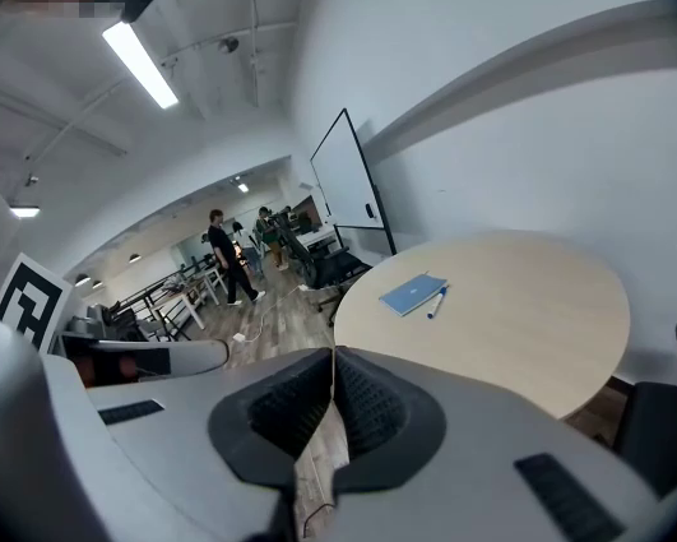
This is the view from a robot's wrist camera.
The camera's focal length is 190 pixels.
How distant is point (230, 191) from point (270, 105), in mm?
Straight line: 2909 mm.
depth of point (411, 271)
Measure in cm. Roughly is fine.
The depth is 86 cm.
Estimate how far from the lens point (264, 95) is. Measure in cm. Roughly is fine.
Maybe 226 cm.
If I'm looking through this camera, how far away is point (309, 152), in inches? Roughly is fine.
The depth is 103 in.
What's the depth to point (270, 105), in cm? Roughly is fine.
Roughly 261 cm from the viewpoint.
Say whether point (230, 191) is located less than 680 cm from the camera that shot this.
Yes
